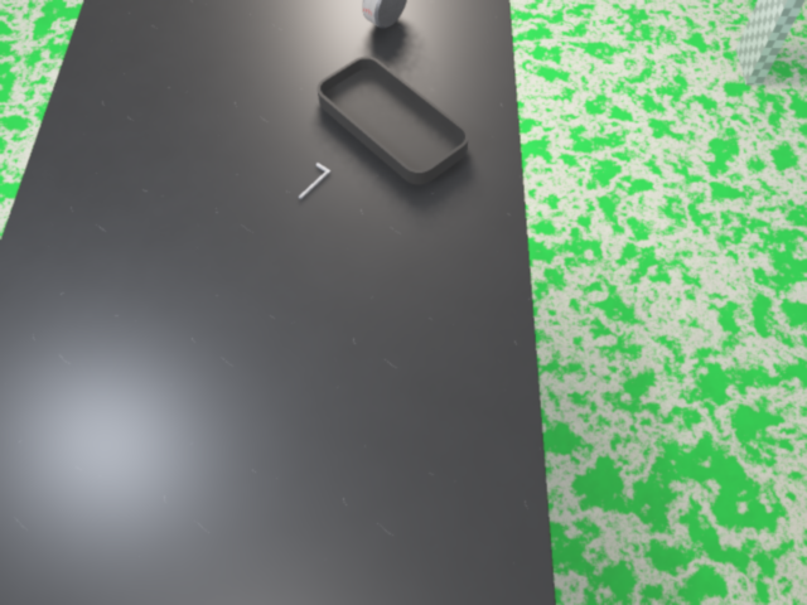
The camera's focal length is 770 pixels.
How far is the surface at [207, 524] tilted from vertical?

90°

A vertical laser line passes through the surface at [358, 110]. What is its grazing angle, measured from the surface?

90°

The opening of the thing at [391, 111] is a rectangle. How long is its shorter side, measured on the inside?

10.9 cm

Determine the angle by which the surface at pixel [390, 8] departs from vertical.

0°

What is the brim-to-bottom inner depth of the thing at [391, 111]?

2.3 cm

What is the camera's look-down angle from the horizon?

59°

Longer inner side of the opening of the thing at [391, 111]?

24.2 cm

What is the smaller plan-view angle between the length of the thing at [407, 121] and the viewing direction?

41°

